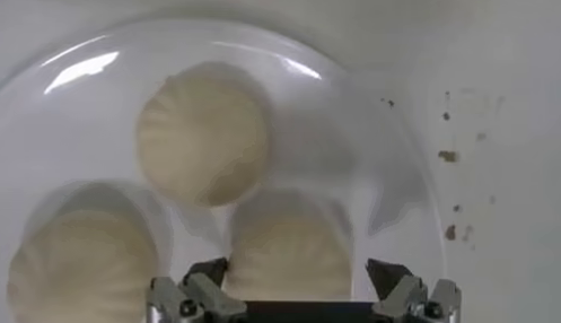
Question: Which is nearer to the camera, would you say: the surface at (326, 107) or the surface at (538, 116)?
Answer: The surface at (326, 107) is nearer the lens.

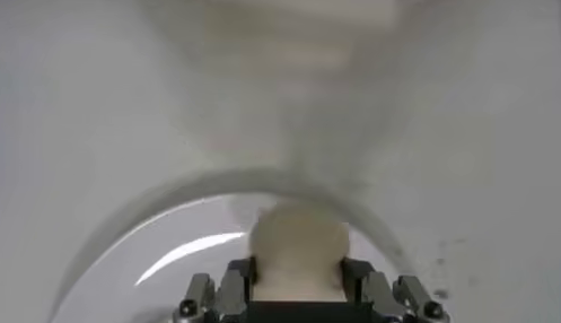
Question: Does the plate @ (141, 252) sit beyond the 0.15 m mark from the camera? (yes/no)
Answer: Yes.

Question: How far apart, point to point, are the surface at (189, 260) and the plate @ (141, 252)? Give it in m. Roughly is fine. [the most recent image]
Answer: Roughly 0.04 m.

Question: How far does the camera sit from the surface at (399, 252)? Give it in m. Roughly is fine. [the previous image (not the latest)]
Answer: 0.25 m from the camera.

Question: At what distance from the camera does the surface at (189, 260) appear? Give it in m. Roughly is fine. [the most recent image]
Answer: About 0.32 m.

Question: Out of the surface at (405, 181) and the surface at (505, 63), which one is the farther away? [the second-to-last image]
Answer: The surface at (505, 63), it's more distant.

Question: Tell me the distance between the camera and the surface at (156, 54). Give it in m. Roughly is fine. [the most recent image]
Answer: I'd say 0.35 m.

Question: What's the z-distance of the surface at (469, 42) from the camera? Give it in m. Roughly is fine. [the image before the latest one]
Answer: I'd estimate 0.28 m.

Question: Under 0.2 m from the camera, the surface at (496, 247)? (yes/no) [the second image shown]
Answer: No.

